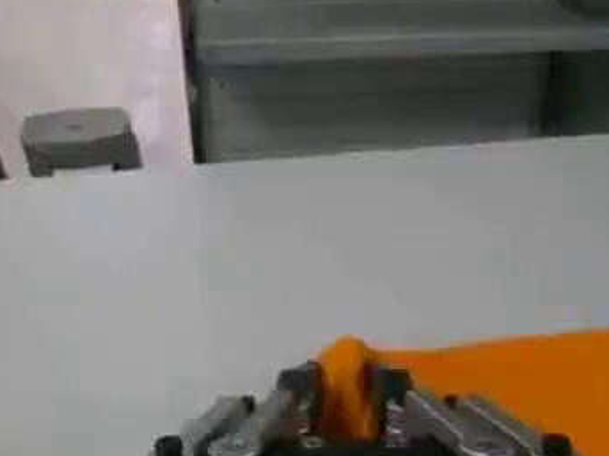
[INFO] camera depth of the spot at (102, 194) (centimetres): 37.7
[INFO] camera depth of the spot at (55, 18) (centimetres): 151.6
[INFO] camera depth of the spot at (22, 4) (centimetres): 149.0
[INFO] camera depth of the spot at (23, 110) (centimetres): 161.0
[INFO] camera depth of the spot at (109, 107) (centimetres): 148.0
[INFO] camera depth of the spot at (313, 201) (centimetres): 36.5
